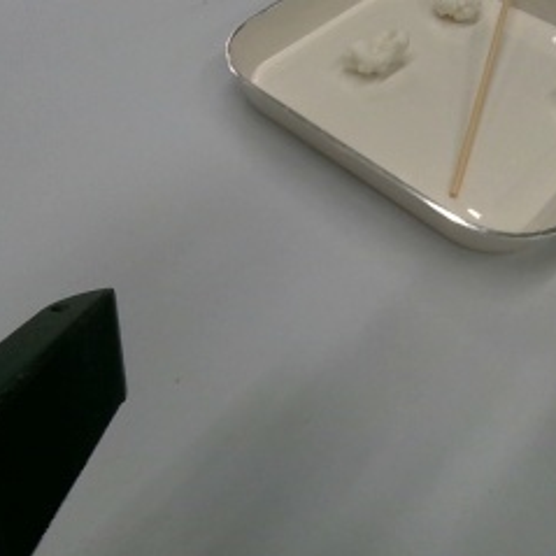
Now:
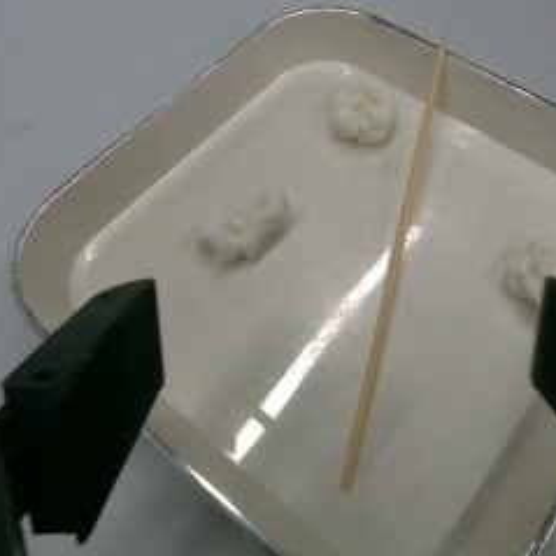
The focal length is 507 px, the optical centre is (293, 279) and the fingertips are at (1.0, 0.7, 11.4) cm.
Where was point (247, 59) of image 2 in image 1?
out of view
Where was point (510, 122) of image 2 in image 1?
out of view
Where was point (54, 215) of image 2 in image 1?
[252, 28]
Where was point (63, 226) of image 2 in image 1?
[256, 40]
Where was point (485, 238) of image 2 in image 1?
[547, 78]
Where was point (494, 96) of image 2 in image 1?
out of view
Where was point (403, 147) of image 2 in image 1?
[487, 24]
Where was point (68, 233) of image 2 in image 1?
[256, 46]
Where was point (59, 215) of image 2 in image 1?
[254, 30]
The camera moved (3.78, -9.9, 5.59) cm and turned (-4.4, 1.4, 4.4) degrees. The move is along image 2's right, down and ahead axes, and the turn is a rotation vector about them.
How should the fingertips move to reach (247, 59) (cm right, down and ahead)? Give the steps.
In image 1: out of view, so can't triangulate
Estimated depth ≈ 17.6 cm
Right of the camera = (x - centre x) × depth / focal length = (247 - 293) × 17.6 / 507 = -1.6 cm
Down from the camera = (y - centre y) × depth / focal length = (59 - 279) × 17.6 / 507 = -7.6 cm
Offset = (right, down, depth) - fingertips = (-1.6, -7.6, 17.6) - (1.0, 0.7, 11.4) = (-2.6, -8.3, 6.2) cm
If I closed now, would that point be between the fingertips? no
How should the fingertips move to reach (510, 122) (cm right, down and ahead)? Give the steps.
In image 1: out of view, so can't triangulate
Estimated depth ≈ 16.6 cm
Right of the camera = (x - centre x) × depth / focal length = (510 - 293) × 16.6 / 507 = 7.1 cm
Down from the camera = (y - centre y) × depth / focal length = (122 - 279) × 16.6 / 507 = -5.1 cm
Offset = (right, down, depth) - fingertips = (7.1, -5.1, 16.6) - (1.0, 0.7, 11.4) = (6.1, -5.8, 5.2) cm
If I closed now, would that point be between the fingertips? no
